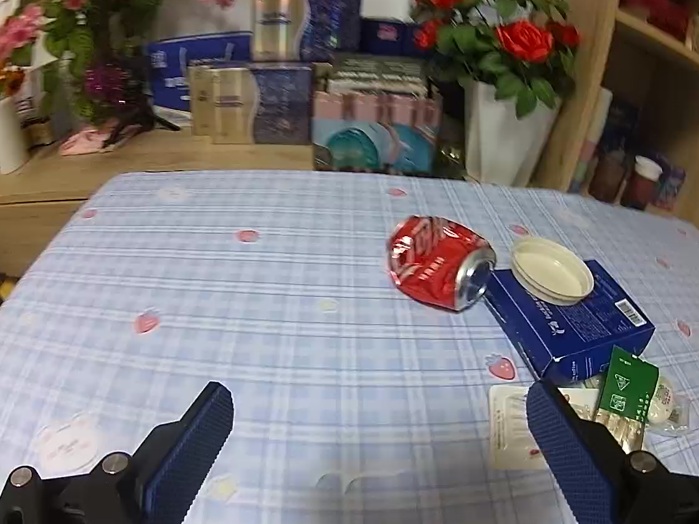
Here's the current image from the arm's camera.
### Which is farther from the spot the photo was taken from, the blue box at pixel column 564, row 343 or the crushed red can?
the crushed red can

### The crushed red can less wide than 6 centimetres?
nope

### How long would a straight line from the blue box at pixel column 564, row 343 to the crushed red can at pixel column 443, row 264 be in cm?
13.7 centimetres

